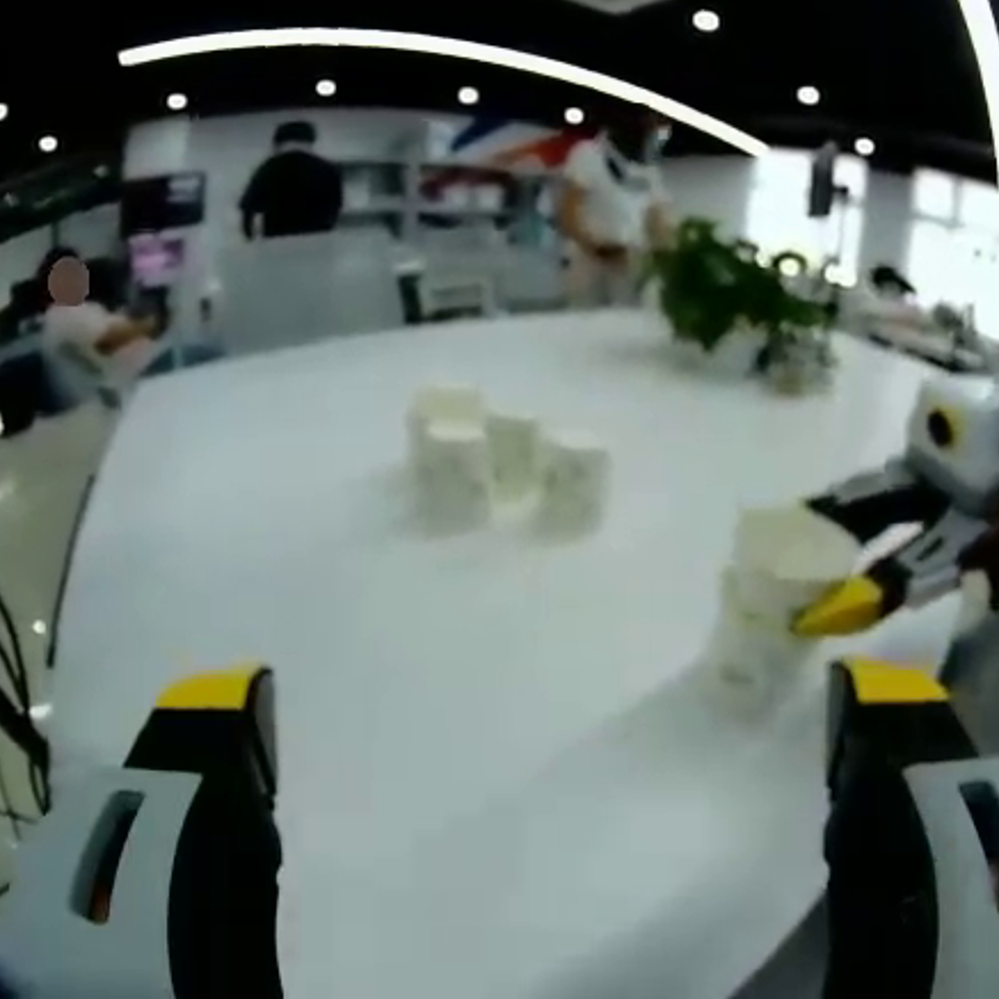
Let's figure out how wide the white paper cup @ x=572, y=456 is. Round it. Somewhere near 5cm.
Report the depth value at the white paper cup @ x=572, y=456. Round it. Close to 39cm.
